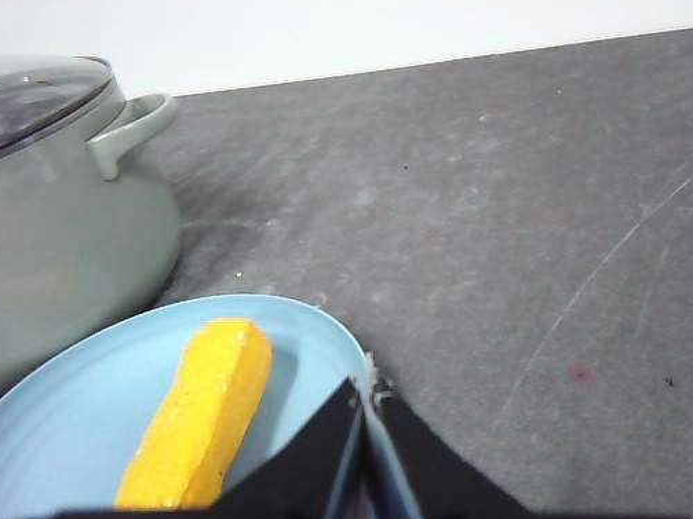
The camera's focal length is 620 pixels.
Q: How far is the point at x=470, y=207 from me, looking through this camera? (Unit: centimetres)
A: Seen from the camera, the point at x=470, y=207 lies at a depth of 43.8 cm.
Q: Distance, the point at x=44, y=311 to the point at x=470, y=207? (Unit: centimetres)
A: Going straight from the point at x=44, y=311 to the point at x=470, y=207 covers 27.6 cm.
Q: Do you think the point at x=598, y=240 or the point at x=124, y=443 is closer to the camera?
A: Looking at the point at x=598, y=240 and the point at x=124, y=443, the camera sits closer to the point at x=124, y=443.
